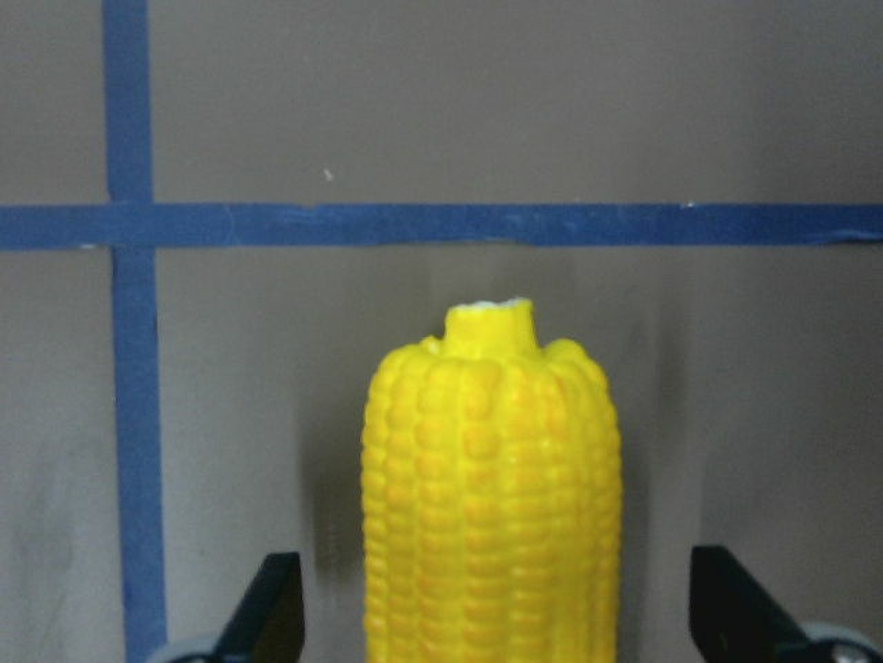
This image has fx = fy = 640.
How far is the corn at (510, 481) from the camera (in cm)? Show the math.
Physical span ≈ 4.9 cm
Endpoints: (362, 481), (620, 481)
Span in pixels = 620 - 362 = 258 px
Distance = focal length · physical span / span in pixels = 640 · 4.9 / 258 = 12.2 cm
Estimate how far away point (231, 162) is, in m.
0.146
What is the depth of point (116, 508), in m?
0.150
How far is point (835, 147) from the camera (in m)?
0.153
